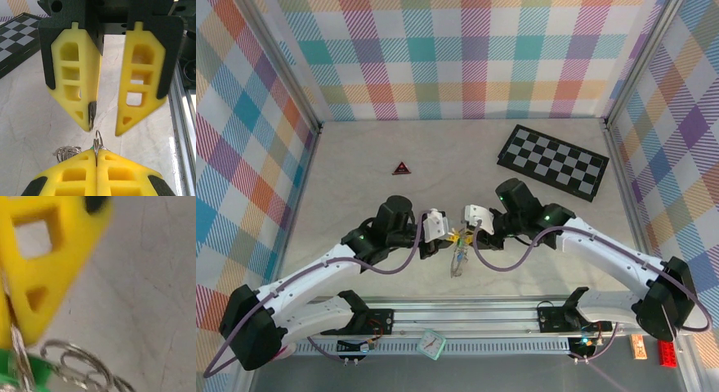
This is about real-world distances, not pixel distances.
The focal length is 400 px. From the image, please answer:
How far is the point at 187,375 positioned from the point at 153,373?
23mm

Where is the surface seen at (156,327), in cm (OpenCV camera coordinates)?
(4.1, 2.4, 31.0)

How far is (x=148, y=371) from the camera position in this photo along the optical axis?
29.6 cm

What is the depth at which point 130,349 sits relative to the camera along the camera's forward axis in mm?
299

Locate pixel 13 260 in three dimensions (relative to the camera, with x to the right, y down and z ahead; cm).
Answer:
(-1.7, -0.7, 8.1)

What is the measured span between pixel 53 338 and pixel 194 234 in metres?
0.149

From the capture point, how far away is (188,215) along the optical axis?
35.5 centimetres

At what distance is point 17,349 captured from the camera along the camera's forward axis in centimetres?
9.0

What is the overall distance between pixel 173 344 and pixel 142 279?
5.4 cm

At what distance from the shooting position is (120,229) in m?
0.336

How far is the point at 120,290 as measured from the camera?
1.033 feet

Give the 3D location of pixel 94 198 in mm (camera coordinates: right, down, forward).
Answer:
(-1, -19, 82)

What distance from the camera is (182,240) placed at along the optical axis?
1.127ft

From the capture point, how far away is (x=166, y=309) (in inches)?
12.47

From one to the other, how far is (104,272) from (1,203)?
244mm

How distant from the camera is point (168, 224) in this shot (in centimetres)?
34.7

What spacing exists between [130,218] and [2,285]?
27.1 centimetres

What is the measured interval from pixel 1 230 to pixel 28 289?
15mm
